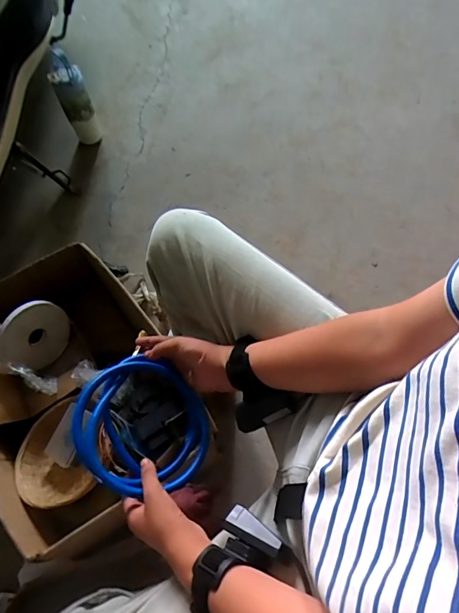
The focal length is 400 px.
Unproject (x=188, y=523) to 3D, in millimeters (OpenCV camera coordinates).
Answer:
(-44, 236, 435)

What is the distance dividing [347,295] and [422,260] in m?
0.237

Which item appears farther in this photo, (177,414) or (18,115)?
(18,115)

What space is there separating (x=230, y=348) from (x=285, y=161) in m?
0.863

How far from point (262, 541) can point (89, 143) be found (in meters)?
1.314

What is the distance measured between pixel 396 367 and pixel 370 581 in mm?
167

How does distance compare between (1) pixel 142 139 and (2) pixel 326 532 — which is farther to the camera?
(1) pixel 142 139

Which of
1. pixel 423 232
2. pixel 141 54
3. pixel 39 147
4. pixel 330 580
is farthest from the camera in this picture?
pixel 141 54

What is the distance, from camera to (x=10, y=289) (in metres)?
0.890

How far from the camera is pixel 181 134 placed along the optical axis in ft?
4.307

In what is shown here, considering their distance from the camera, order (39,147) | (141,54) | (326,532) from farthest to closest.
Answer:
1. (141,54)
2. (39,147)
3. (326,532)

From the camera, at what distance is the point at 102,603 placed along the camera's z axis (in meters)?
0.642

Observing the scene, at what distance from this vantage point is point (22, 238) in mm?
1146

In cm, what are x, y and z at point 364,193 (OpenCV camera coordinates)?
(40.6, -33.9, 119.9)

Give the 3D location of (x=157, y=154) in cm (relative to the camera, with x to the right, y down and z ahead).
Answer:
(-23.3, -49.1, 129.5)

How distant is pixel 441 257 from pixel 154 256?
2.841 ft

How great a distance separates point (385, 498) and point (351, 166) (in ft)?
3.900

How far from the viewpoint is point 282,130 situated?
143.1 centimetres

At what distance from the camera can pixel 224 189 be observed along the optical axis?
1.218 meters

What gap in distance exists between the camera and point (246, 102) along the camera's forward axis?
1.419 m

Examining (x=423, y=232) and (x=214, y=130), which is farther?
(x=214, y=130)

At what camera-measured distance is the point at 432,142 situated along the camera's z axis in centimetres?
121.3

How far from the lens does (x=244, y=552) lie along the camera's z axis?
1.280 ft
